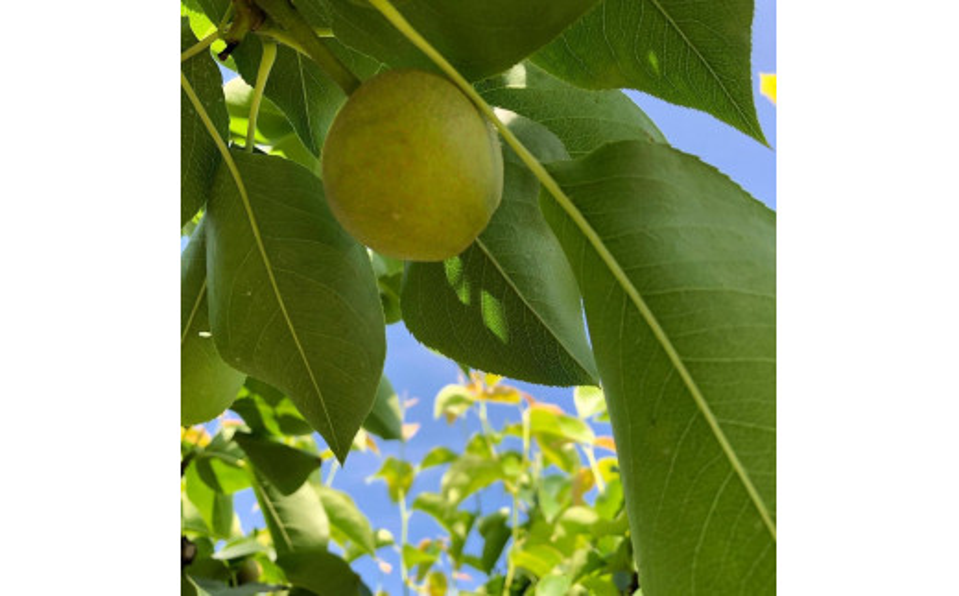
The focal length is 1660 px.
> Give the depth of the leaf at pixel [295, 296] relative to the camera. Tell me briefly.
The leaf at pixel [295, 296] sits 0.447 metres from the camera.
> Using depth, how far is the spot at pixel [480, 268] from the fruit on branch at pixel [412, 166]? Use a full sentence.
The spot at pixel [480, 268] and the fruit on branch at pixel [412, 166] sit about 0.099 metres from each other.
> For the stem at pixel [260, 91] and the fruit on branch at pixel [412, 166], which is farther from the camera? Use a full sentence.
Comparing how far the stem at pixel [260, 91] and the fruit on branch at pixel [412, 166] are from the camera, the farther is the stem.
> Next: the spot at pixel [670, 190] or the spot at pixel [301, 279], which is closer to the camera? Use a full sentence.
Depth-wise, of the spot at pixel [670, 190] and the spot at pixel [301, 279], the nearer is the spot at pixel [670, 190].
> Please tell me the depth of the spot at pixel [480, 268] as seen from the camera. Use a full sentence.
Seen from the camera, the spot at pixel [480, 268] lies at a depth of 0.469 metres.
